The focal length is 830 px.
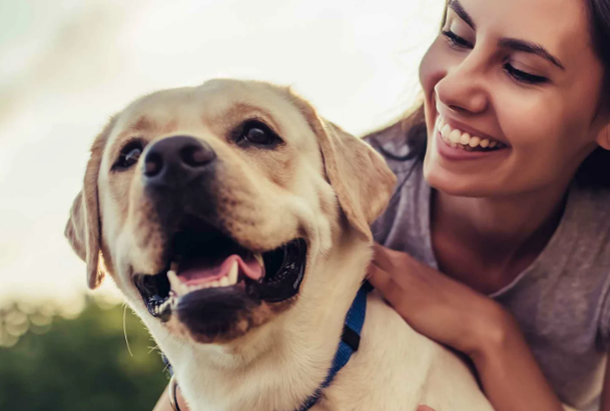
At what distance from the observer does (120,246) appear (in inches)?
82.7

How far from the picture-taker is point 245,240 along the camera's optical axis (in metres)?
1.91

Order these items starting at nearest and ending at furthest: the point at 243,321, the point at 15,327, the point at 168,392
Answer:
the point at 243,321 → the point at 168,392 → the point at 15,327

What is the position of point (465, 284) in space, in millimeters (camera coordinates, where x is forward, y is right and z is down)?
(2601, 513, 253)

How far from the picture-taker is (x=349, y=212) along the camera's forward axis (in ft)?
7.14

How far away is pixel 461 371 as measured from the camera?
2212mm

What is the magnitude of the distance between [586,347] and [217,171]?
4.44 ft

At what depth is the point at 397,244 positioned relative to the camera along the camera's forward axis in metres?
2.77

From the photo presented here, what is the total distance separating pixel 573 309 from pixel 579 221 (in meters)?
0.28

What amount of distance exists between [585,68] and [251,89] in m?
0.93

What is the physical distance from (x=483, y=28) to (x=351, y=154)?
0.51 metres

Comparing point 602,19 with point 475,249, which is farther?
point 475,249

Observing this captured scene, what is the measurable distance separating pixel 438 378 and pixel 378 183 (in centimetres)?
57

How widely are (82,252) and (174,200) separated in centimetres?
67

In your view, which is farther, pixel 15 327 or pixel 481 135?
pixel 15 327

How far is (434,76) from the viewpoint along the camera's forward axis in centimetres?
247

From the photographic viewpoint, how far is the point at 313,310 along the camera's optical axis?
6.87ft

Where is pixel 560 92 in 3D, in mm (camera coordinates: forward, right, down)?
(2227, 705, -315)

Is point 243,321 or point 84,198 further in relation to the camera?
point 84,198

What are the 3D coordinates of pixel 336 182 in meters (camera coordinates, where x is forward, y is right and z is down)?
(2.22, 0.08, -0.06)

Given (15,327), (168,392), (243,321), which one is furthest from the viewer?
(15,327)

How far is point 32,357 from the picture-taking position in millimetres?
32440

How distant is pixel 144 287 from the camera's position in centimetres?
208
